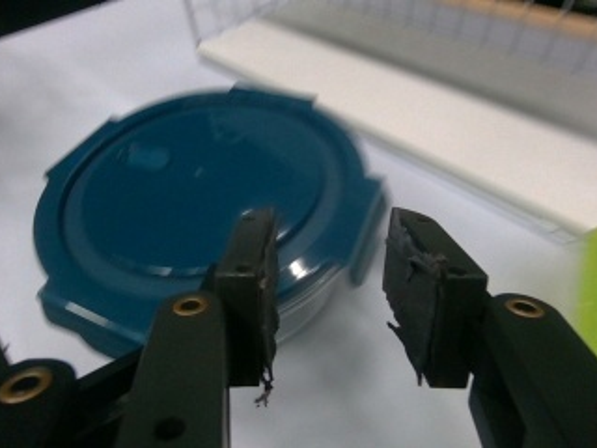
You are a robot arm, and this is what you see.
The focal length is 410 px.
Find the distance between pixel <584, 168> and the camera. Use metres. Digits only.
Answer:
0.245
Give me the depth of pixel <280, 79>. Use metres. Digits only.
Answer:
0.339
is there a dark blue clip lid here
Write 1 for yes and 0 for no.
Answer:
1
